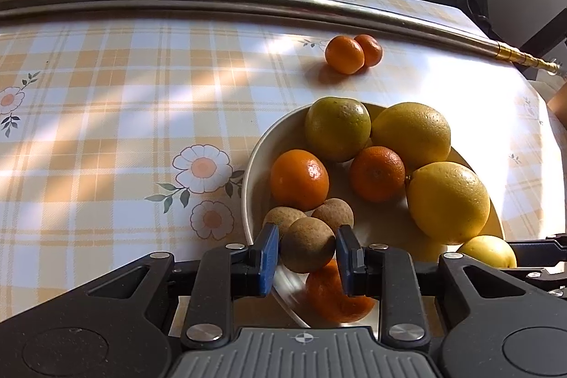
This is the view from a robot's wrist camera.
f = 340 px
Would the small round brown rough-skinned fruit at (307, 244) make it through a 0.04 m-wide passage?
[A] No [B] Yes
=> B
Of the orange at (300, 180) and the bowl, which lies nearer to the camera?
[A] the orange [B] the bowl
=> A
